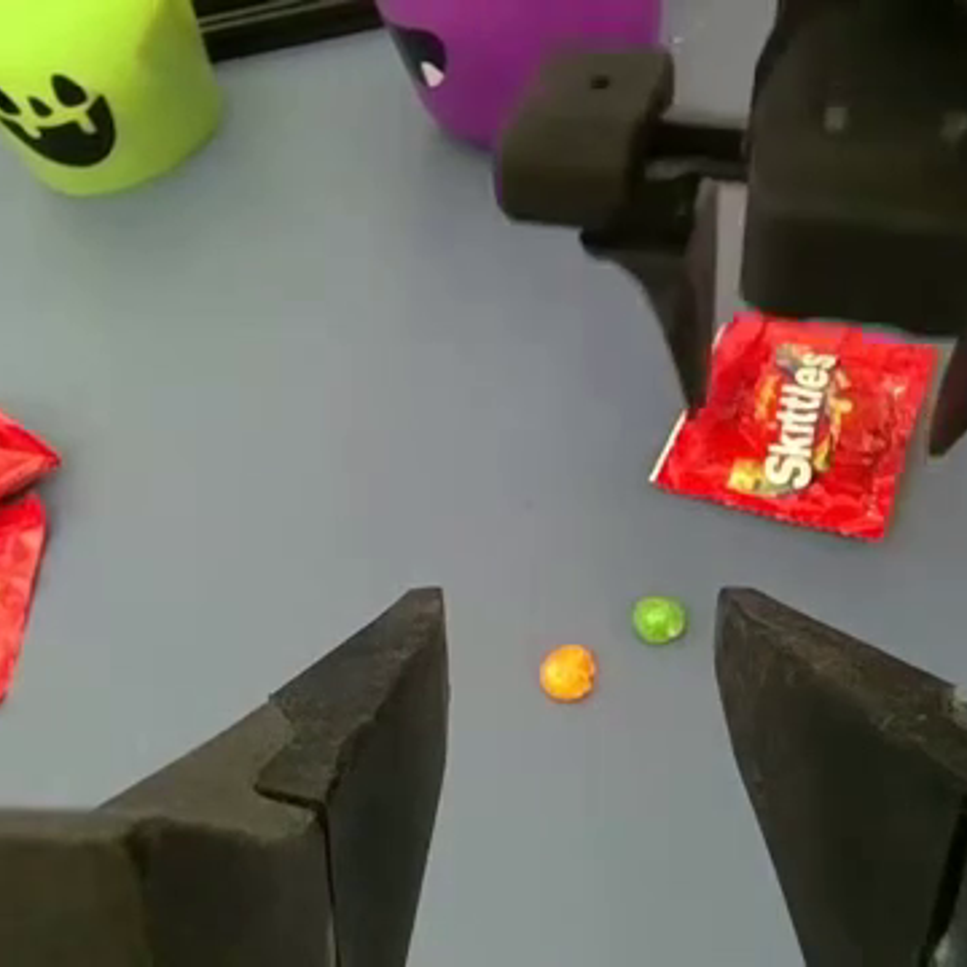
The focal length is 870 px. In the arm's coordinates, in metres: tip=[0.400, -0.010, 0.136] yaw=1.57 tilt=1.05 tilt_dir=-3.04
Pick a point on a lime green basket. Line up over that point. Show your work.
Lime green basket: at (81, 76)
Spot straight below the gripper: (646, 922)
Error right in the image ≈ -0.222 m
Error up in the image ≈ 0.360 m
Image right, in the arm's axes = (cos(yaw), sin(yaw)) = (cos(1.57), sin(1.57)) = (0.001, 1.000)
Image up, in the arm's axes = (-sin(yaw), cos(yaw)) = (-1.000, 0.001)
Move = error right * image right + error up * image up = -0.222 * (0.001, 1.000) + 0.360 * (-1.000, 0.001) = (-0.360, -0.222) m
New position = tip + move = (0.400, -0.010) + (-0.360, -0.222) = (0.040, -0.232) m
Length of the move = sqrt((-0.360)^2 + (-0.222)^2) = 0.423 m
Already lined up (within 0.02 m)? 0.423 >= 0.02, so no
